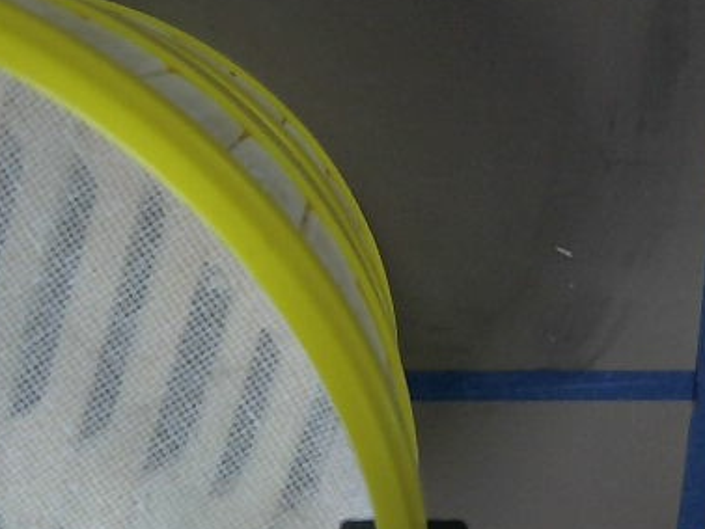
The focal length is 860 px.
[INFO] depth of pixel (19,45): 11.5 centimeters
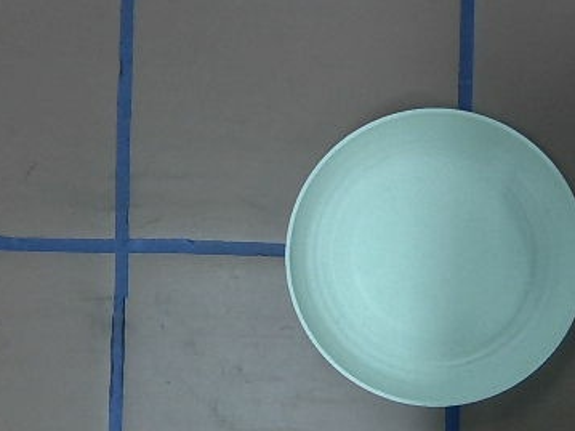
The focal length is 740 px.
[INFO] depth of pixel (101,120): 54.8 centimeters
